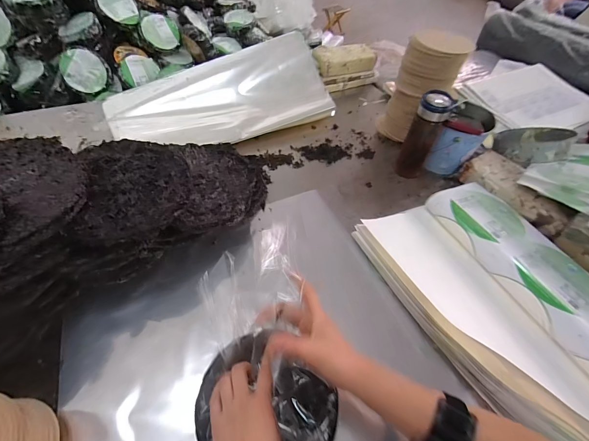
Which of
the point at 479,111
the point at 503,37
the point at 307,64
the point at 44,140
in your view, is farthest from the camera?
the point at 503,37

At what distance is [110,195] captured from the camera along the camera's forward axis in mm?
442

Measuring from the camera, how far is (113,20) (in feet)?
3.926

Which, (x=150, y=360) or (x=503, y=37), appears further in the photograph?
(x=503, y=37)

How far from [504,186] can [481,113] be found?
186mm

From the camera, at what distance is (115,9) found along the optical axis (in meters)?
1.210

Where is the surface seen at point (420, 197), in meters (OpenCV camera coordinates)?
(0.304, -0.056, 0.695)

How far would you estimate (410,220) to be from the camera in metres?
0.635

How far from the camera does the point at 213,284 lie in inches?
15.80

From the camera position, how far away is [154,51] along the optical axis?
1.302m

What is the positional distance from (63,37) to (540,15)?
2.018 m

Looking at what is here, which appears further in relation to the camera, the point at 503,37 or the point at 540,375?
the point at 503,37

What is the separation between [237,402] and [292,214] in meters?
0.400

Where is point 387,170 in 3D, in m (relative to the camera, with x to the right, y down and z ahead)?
(0.247, -0.134, 0.764)

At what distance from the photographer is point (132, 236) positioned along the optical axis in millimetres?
420

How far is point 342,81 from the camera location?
3.233 feet

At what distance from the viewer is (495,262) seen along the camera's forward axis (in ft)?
1.829

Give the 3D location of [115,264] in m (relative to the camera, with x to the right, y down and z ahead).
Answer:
(-0.271, 0.066, 0.434)

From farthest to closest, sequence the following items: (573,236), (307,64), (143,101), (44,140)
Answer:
(307,64) → (143,101) → (573,236) → (44,140)

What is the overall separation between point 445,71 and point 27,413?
963mm

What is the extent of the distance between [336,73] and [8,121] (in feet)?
3.227

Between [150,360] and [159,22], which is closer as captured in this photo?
[150,360]

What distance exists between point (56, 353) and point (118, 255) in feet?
0.605
